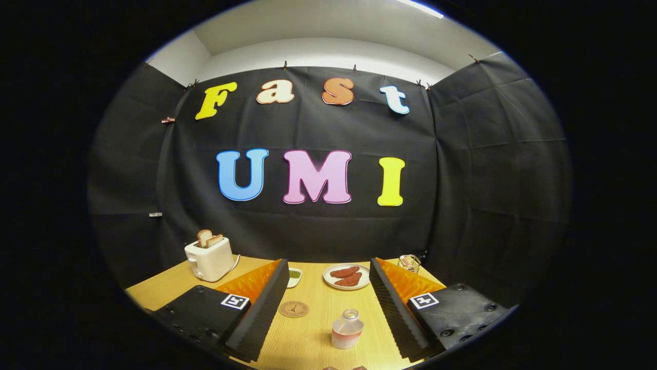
**The spot at pixel 303,139 vs the coaster at 293,309: is the first one nearer the camera? (Y/N)**
N

**The spot at pixel 327,132 vs the spot at pixel 347,263: is the first one nearer the camera? (Y/N)**
N

**What distance is the spot at pixel 229,120 from the camera at in meters? Digits only.**
0.775

**Say the depth of the spot at pixel 369,243. [meters] Digits only.**
0.851

**Does the spot at pixel 284,231 sit beyond the 1 meter mark from the camera? (Y/N)**
N

**Distance between the coaster at 293,309 and the spot at pixel 266,108 please
[meters] Digits only.**
1.058

**depth from camera for the spot at pixel 266,108
[meters] Digits only.**
0.796

